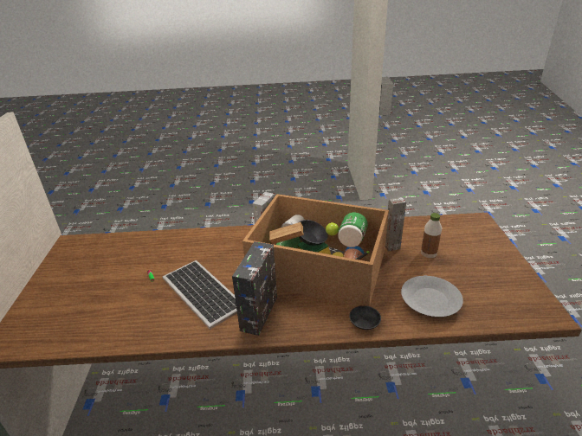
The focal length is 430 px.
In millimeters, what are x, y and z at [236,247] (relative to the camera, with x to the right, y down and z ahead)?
(-202, 111, 1589)

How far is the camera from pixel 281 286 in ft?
4.54

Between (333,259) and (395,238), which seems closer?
(333,259)

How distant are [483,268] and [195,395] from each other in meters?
1.21

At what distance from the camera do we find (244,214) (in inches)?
114.42

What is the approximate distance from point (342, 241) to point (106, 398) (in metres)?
1.19

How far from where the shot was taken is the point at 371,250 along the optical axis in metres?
1.54

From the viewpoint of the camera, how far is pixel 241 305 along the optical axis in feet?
3.90

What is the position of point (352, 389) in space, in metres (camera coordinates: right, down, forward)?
(0.251, 0.698, 1.762)

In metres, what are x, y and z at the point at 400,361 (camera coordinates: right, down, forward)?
(0.470, 0.617, 1.872)

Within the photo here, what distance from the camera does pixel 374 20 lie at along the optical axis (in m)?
2.38

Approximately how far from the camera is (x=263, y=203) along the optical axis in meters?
1.51

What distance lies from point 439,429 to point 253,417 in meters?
0.70

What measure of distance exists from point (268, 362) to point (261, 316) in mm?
745

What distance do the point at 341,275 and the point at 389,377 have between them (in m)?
0.77

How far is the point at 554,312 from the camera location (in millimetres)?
1274

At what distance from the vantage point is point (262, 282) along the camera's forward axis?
1.20 metres

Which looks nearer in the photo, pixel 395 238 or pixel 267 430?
pixel 395 238

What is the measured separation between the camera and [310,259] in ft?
4.21

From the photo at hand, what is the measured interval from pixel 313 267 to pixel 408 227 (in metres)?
0.54

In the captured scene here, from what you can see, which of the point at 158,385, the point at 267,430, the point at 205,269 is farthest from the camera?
the point at 158,385

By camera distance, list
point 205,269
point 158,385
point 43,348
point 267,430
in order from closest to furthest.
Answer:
point 43,348 < point 205,269 < point 267,430 < point 158,385
